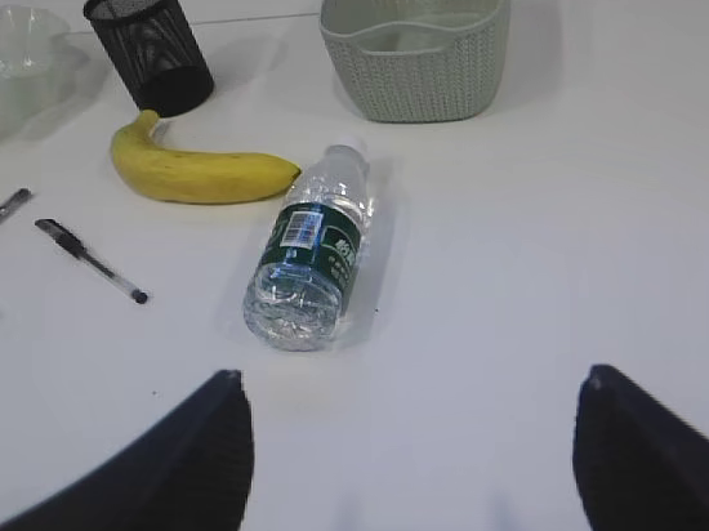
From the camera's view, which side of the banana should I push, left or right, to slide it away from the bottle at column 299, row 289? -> right
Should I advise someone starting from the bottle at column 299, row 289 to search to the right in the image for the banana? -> no
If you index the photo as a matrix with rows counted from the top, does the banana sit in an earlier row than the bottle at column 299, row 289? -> yes
